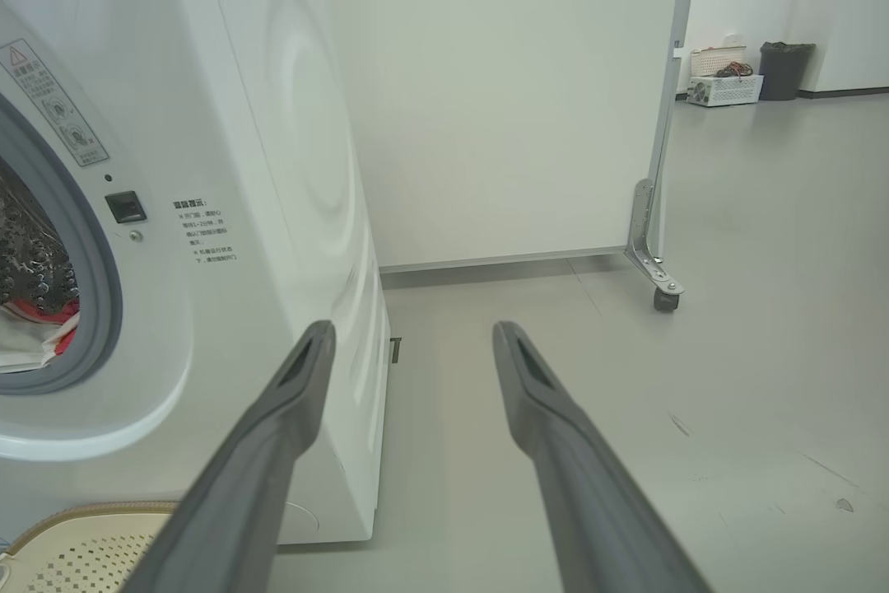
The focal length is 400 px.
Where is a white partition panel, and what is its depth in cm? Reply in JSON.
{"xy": [514, 123], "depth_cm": 78.4}
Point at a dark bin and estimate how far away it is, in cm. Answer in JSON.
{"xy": [785, 69], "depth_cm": 253.5}
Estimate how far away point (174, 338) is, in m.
0.332
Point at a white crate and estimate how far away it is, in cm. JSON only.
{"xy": [723, 89], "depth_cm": 261.0}
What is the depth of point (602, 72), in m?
0.728
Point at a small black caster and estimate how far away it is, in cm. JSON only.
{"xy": [666, 298], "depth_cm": 79.2}
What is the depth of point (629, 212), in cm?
86.6
